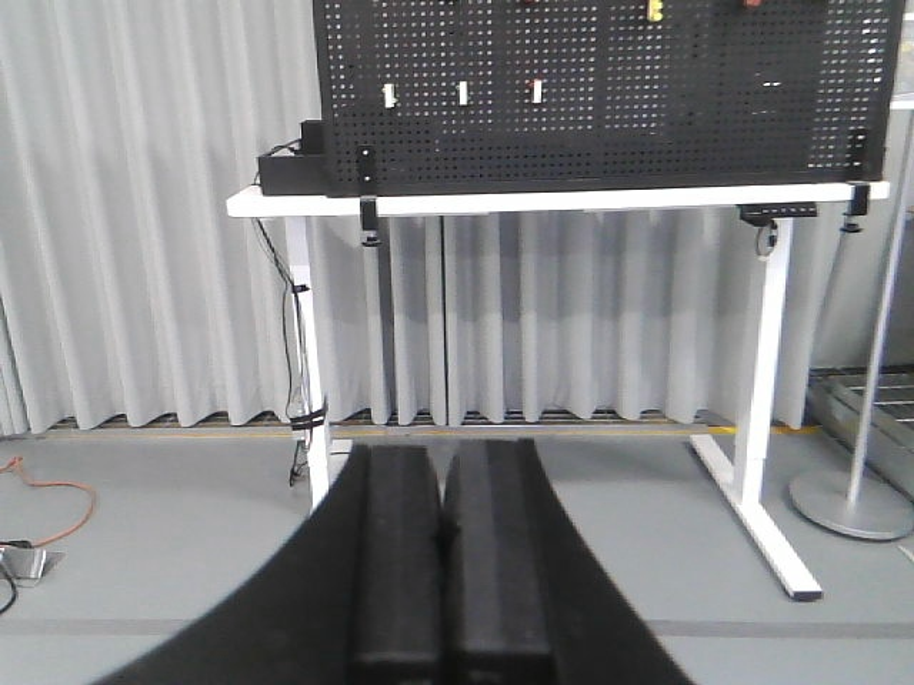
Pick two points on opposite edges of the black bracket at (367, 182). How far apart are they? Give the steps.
True size: about 17.5 cm
Endpoints: (365, 145), (371, 245)
Size in pixels = sqrt((371 - 365)^2 + (245 - 145)^2) = 100 px
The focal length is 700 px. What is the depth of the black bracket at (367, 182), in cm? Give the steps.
Depth = focal length * true size / size in pixels = 700 * 17.5 / 100 = 122.5 cm
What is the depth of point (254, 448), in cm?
208.9
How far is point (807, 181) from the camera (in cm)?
126.5
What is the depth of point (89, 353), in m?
2.155
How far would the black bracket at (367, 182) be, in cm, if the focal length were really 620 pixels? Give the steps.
Depth = focal length * true size / size in pixels = 620 * 17.5 / 100 = 108.5 cm
